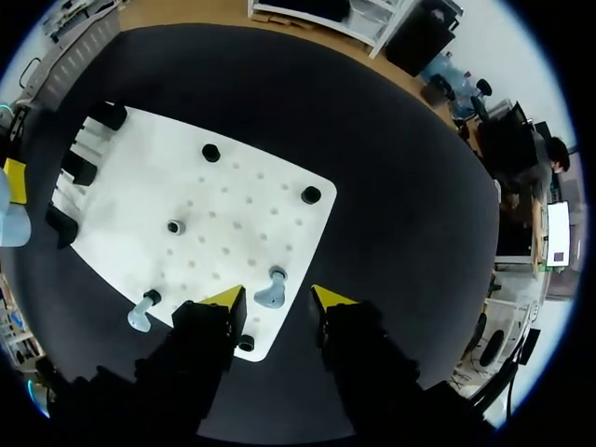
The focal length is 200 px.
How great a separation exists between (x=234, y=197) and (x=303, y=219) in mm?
53

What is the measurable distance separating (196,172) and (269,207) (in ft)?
0.205

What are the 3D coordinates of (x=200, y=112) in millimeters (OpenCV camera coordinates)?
(-77, -95, 148)

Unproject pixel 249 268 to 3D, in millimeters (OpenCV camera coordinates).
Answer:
(-26, 37, 138)

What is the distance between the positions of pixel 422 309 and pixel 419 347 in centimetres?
5.9

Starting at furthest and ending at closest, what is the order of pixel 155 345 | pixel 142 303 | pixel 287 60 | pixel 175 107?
pixel 287 60
pixel 175 107
pixel 155 345
pixel 142 303

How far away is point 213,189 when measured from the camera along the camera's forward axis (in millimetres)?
139

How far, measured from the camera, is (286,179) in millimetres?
147

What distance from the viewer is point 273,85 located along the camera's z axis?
16.1 cm

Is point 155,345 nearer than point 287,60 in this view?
Yes

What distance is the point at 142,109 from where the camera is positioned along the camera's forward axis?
0.140 m

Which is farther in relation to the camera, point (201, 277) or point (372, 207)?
point (372, 207)

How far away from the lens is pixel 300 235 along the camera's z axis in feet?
0.476

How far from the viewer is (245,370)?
133 mm

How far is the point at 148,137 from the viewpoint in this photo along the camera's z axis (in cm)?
13.4

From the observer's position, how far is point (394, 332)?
15.5cm

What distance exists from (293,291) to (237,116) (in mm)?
152

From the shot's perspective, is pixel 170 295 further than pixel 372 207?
No

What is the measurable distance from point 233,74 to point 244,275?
18.9 cm

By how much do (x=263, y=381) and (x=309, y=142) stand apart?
8.65 inches

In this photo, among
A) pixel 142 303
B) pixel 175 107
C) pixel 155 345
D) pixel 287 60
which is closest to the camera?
pixel 142 303

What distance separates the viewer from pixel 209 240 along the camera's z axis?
13.5 cm

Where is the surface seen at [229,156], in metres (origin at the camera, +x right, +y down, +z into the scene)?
(-0.043, -0.047, 0.143)
